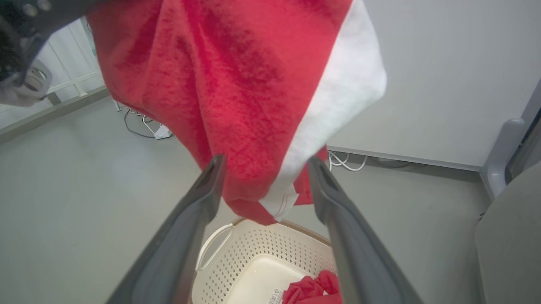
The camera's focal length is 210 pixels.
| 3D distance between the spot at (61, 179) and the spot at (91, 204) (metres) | 0.430 |
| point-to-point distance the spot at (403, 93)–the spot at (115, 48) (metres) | 0.654 |
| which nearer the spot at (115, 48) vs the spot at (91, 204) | spot at (115, 48) |
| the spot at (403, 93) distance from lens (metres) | 0.565 |
